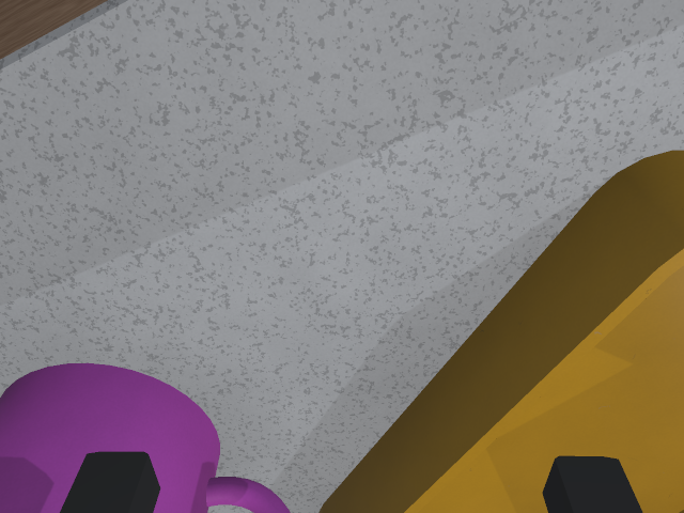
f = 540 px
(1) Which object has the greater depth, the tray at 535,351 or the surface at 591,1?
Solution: The tray at 535,351
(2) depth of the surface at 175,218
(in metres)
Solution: 0.162 m
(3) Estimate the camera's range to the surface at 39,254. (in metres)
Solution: 0.170 m
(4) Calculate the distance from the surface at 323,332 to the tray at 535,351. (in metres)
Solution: 0.071 m
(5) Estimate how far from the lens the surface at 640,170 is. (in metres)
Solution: 0.149 m
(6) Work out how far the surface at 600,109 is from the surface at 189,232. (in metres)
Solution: 0.121 m
